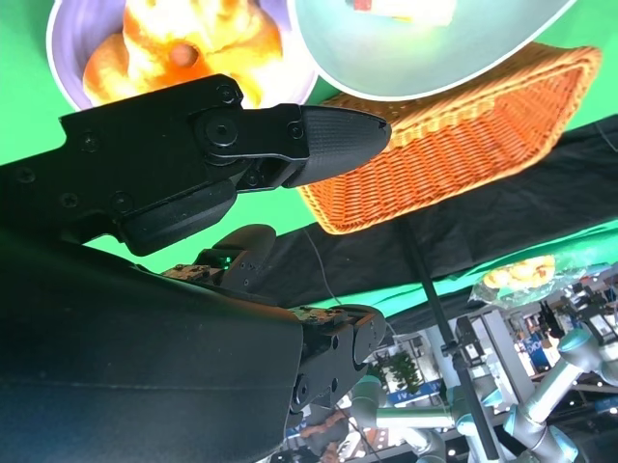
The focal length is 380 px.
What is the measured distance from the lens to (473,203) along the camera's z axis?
36.33 inches

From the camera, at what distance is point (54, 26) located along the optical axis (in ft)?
0.747

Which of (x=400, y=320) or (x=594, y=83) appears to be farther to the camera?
(x=400, y=320)

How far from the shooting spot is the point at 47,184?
0.063m

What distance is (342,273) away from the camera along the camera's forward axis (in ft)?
2.992

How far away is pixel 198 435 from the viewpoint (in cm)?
6.2

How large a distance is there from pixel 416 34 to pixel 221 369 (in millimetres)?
324

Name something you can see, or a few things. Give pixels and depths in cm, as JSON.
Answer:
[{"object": "bread", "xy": [184, 43], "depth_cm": 24.8}]

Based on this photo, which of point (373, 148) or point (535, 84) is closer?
point (373, 148)

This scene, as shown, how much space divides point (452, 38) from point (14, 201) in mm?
331

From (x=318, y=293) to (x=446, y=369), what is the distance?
0.734 metres

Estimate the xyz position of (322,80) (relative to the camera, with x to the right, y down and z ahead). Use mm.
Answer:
(7, -146, 364)

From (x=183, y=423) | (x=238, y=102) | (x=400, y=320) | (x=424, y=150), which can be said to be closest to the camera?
(x=183, y=423)

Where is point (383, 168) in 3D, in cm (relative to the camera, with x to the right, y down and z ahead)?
(8.9, -8.0, 48.3)

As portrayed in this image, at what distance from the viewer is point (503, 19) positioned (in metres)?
0.291

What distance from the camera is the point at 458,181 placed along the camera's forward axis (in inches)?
18.36

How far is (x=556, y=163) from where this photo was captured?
0.908 meters
